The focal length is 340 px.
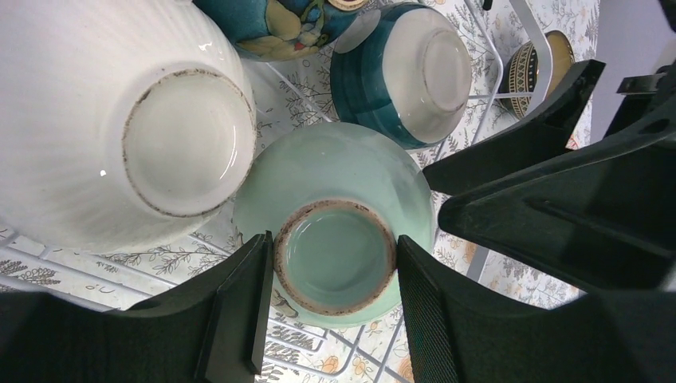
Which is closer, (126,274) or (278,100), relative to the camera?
(126,274)

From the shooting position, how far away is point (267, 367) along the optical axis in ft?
0.889

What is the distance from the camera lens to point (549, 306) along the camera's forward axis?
0.590 m

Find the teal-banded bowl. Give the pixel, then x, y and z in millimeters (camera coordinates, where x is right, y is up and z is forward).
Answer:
(402, 76), at (41, 77, 222)

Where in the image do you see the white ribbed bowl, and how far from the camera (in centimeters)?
[119,120], 10.1 centimeters

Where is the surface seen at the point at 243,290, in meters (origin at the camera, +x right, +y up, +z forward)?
(-0.027, -0.027, 0.098)

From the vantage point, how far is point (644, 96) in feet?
0.567

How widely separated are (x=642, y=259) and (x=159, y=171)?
17.7cm

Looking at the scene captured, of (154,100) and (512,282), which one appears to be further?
(512,282)

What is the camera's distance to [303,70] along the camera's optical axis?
0.270 meters

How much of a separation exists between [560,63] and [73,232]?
0.515m

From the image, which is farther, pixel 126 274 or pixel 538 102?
pixel 538 102

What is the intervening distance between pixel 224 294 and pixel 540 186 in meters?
0.121

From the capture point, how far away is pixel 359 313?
163mm

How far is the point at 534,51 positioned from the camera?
0.380m

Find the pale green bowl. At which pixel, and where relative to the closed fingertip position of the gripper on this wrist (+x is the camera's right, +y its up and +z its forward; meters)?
(335,231), offset (0.000, 0.004, -0.007)

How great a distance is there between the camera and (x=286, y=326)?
0.279 m

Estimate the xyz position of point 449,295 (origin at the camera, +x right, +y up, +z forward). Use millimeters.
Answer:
(25, -23, 79)

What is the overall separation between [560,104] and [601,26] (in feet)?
2.182

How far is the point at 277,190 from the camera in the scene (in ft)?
0.519
